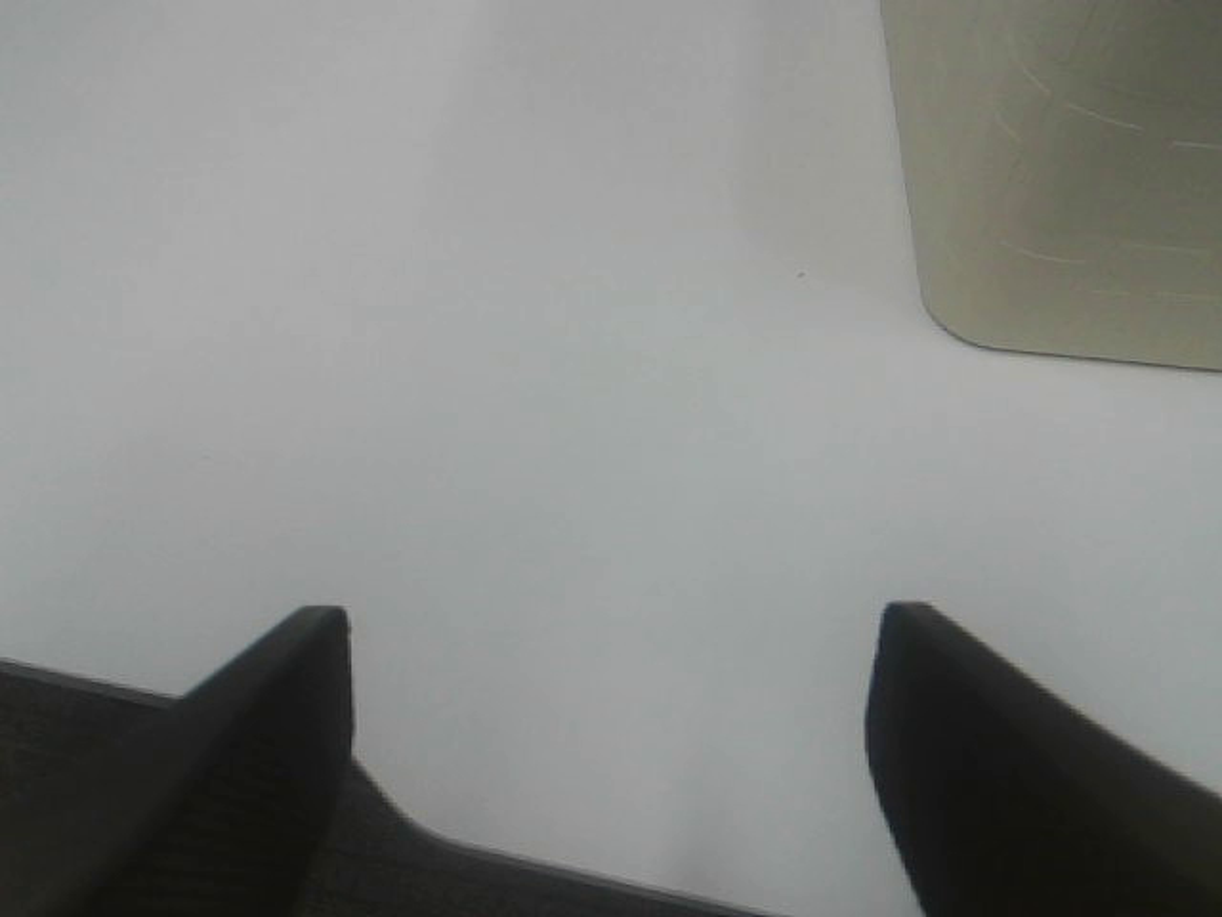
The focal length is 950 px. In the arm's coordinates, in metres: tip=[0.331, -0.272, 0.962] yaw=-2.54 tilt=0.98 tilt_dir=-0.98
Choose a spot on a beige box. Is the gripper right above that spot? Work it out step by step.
Beige box: pixel (1070, 172)
Where the gripper would land: below the picture
Error right in the picture ≈ 0.156 m
Error up in the picture ≈ 0.205 m
Picture right, in the arm's axes = (cos(yaw), sin(yaw)) = (cos(-2.54), sin(-2.54)) = (-0.824, -0.566)
Picture up, in the arm's axes = (-sin(yaw), cos(yaw)) = (0.566, -0.824)
Move = error right · picture right + error up · picture up = 0.156 · (-0.824, -0.566) + 0.205 · (0.566, -0.824) = (-0.013, -0.257) m
Goal = tip + move = (0.331, -0.272) + (-0.013, -0.257) = (0.318, -0.529) m
Distance to move = √((-0.013)² + (-0.257)²) = 0.257 m
Lined up (within 0.02 m)? 0.257 ≥ 0.02, so no
